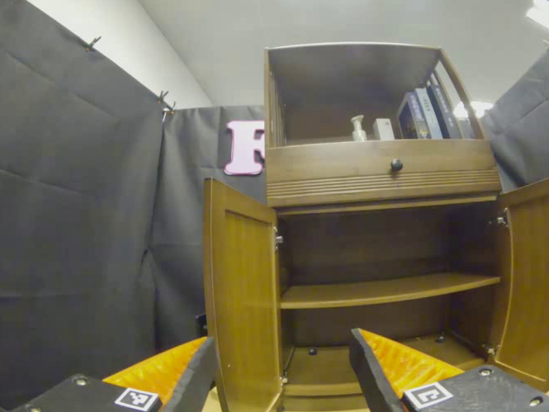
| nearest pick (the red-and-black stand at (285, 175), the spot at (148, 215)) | Not in the image |
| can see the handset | Nope |
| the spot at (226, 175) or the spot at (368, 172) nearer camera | spot at (368, 172) |
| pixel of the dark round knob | (396, 165) |
